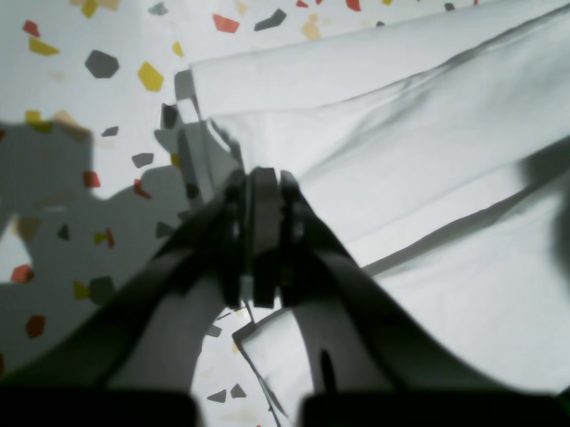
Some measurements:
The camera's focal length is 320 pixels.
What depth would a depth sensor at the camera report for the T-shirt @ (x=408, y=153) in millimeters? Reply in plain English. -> Measured from the camera, the T-shirt @ (x=408, y=153) is 180 mm away.
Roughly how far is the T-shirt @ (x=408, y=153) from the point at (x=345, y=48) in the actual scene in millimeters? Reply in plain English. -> Measured point to point, the T-shirt @ (x=408, y=153) and the point at (x=345, y=48) are 66 mm apart.
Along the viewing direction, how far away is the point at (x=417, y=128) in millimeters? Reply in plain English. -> From where the picture was taken, the point at (x=417, y=128) is about 183 mm away.
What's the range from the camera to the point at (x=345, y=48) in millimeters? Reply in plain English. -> The depth at the point at (x=345, y=48) is 176 mm.
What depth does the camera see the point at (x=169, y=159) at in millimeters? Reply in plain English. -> The camera sees the point at (x=169, y=159) at a depth of 158 mm.
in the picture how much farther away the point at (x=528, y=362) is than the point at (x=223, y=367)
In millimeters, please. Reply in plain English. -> Seen from the camera, the point at (x=528, y=362) lies further off than the point at (x=223, y=367) by about 56 mm.
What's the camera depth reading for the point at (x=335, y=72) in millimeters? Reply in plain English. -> The camera is separated from the point at (x=335, y=72) by 174 mm.
